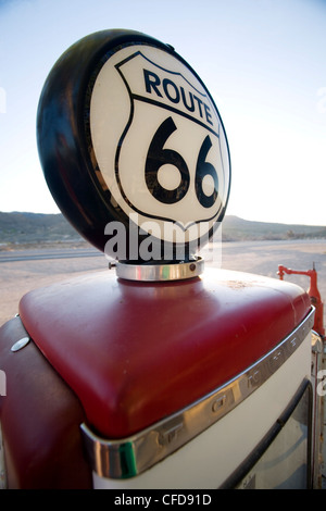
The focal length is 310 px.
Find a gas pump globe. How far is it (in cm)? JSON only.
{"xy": [134, 148], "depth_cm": 49.9}
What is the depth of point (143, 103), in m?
0.50
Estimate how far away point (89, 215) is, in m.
0.51
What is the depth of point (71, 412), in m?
0.34
